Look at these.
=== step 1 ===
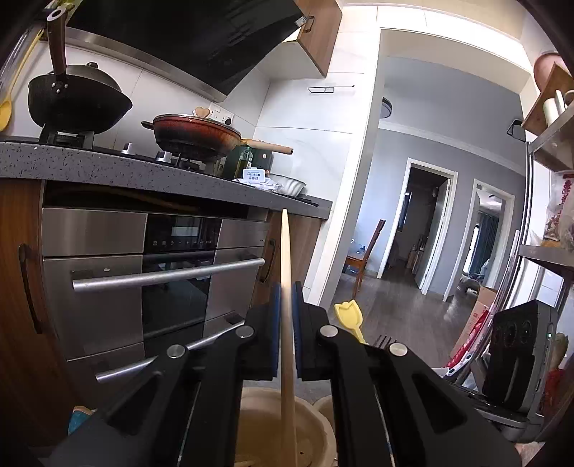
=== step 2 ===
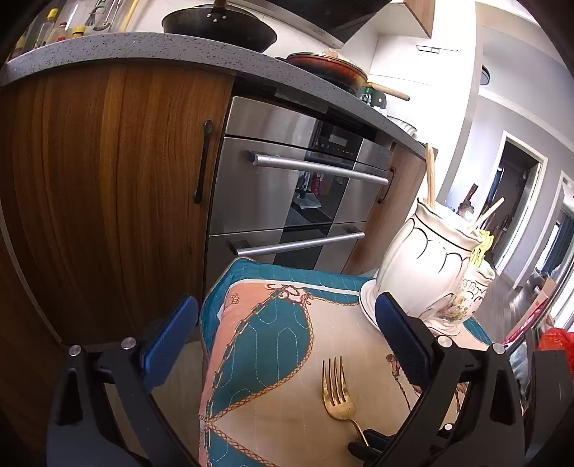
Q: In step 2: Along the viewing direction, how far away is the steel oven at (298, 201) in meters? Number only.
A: 0.559
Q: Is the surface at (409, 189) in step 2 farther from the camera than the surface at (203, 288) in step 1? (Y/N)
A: Y
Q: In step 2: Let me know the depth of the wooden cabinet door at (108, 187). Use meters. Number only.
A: 0.278
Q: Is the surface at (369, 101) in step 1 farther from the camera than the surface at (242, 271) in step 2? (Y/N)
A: Y
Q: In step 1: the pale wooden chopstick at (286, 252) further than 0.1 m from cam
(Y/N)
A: Y
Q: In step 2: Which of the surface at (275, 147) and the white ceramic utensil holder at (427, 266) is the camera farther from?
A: surface at (275, 147)
